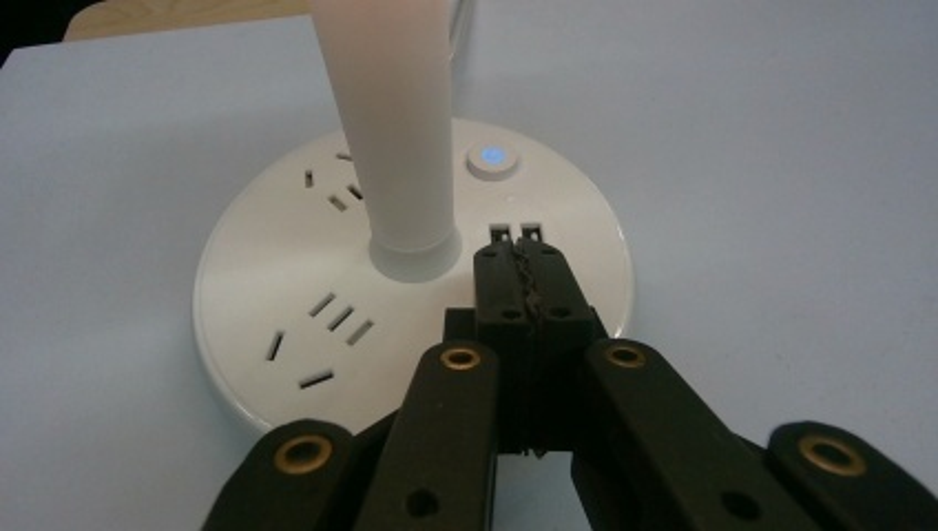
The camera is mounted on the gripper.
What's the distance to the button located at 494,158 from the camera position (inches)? The button located at 494,158 sits about 5.8 inches away.
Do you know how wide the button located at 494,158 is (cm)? Somewhere near 1.5 centimetres.
